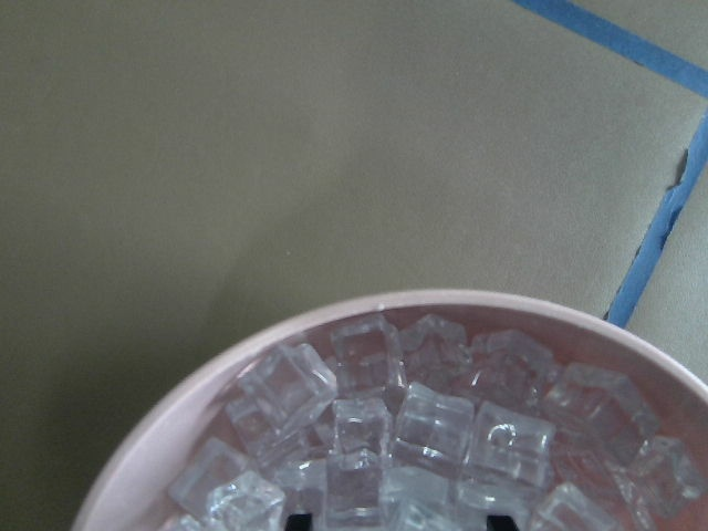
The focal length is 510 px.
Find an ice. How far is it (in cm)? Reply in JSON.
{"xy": [434, 423], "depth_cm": 17.2}
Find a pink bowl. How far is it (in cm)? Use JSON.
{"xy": [126, 498], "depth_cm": 14.2}
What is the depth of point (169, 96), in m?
0.215
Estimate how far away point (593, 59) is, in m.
0.217
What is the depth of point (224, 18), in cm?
21.3
